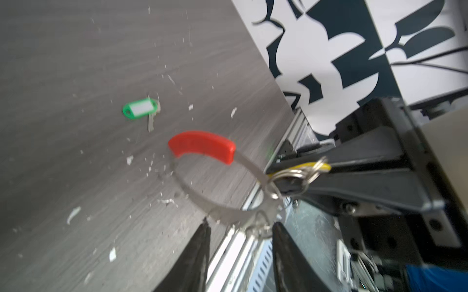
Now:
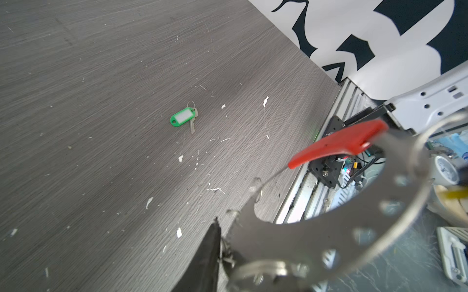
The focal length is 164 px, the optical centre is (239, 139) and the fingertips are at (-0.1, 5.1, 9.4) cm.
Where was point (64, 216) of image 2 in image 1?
out of view
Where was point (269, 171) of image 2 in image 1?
[227, 185]
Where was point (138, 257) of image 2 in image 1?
[43, 291]
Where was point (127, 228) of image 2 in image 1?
[28, 252]
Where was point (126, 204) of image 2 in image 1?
[34, 217]
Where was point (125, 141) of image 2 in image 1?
[49, 124]
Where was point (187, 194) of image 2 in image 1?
[131, 205]
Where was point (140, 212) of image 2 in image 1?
[56, 228]
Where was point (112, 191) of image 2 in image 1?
[9, 196]
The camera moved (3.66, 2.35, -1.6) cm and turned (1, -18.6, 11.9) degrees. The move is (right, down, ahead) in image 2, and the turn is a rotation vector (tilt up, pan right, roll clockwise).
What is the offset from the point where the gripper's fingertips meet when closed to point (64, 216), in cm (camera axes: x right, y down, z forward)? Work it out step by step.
Match in image 1: out of view, so can't triangulate
Depth by eye ≈ 20.3 cm
Right of the camera ≈ -21.8 cm
Down from the camera ≈ 8.9 cm
Offset = (right, down, depth) − fingertips = (-21.8, 8.9, 20.3) − (-0.1, 5.1, 9.4) = (-21.7, 3.8, 10.9) cm
Between the fingers? no
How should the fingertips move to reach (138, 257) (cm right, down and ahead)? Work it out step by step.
Match in image 1: (43, 291)
Lens distortion: small
Corrected for the turn = (43, 291) rotated by (-1, 18.6, -11.9) degrees = (161, 285)
Parallax in y = 285 − 257 = 28 px
Pixels from centre = 285 − 139 = 146 px
Depth = (focal length × move down − pixels from centre × move ahead) ÷ parallax = (164 × 2.35 − 146 × (-1.6)) ÷ 28 = (385.4 − (-233.6)) ÷ 28 = 619 ÷ 28 = 22.1 cm
Right of the camera ≈ -13.8 cm
Down from the camera ≈ 14.9 cm
Offset = (right, down, depth) − fingertips = (-13.8, 14.9, 22.1) − (-0.1, 5.1, 9.4) = (-13.7, 9.8, 12.7) cm
Between the fingers? no
